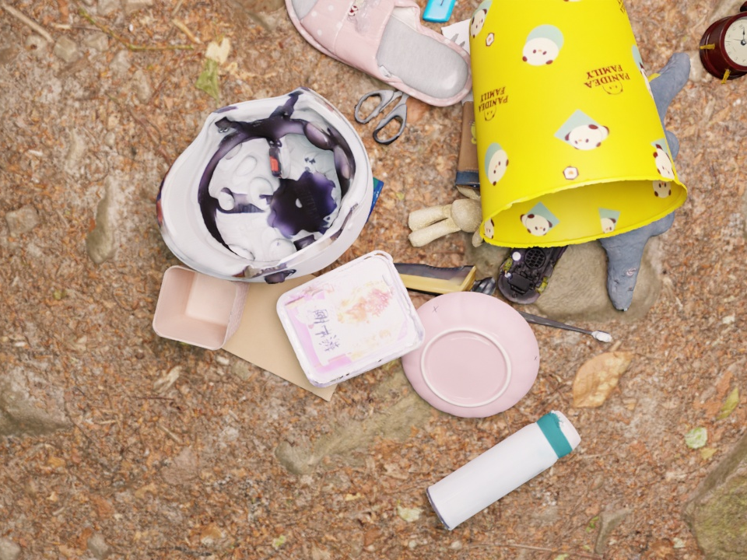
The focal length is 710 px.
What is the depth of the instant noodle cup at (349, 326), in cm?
93.9
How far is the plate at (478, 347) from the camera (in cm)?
96.2
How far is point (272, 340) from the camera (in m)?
0.981
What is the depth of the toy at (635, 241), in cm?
95.1
